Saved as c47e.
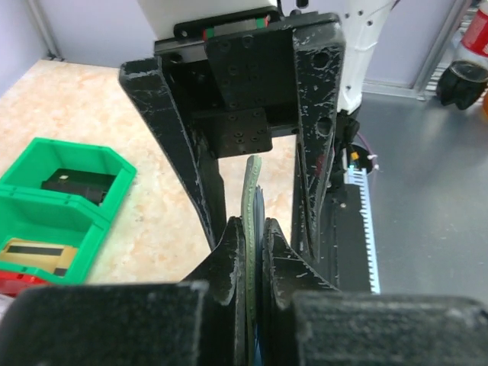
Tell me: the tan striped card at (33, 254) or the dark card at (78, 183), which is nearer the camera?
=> tan striped card
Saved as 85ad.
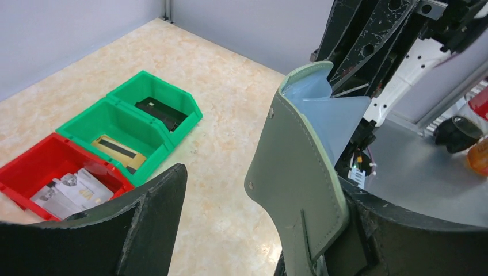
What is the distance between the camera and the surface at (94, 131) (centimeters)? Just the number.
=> 53.2
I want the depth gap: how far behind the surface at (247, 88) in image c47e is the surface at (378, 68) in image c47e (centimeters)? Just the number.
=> 68.2
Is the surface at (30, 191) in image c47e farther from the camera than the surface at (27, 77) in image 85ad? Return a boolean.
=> false
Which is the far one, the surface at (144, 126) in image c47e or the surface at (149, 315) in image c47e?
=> surface at (144, 126) in image c47e
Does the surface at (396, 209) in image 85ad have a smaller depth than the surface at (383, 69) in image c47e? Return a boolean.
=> true
